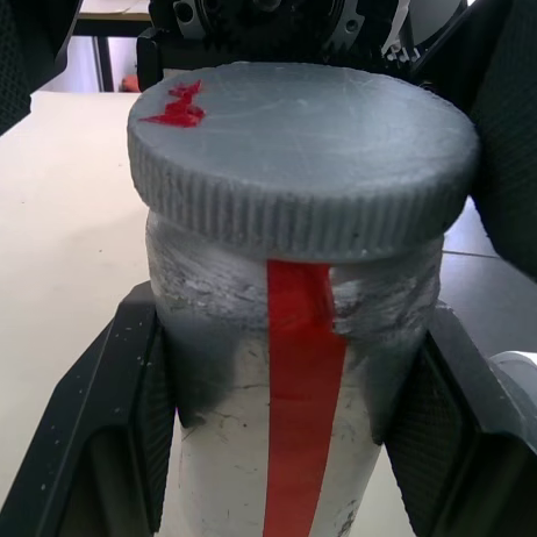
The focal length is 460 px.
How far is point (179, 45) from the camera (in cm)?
11.4
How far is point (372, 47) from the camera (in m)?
0.103
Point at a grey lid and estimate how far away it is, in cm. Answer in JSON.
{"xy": [338, 138], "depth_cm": 6.0}
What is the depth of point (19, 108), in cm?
7.2
